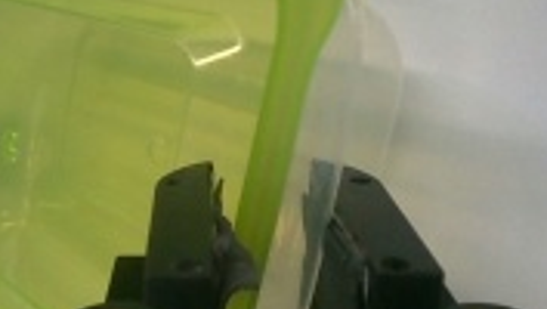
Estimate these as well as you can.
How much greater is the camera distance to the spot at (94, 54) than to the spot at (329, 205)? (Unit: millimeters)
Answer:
76
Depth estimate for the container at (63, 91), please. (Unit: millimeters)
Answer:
175
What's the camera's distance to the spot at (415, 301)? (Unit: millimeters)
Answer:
73
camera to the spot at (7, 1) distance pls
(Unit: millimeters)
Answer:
176
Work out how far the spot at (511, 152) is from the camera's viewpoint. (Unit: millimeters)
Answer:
134
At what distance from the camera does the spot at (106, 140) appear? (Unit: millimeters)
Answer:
169
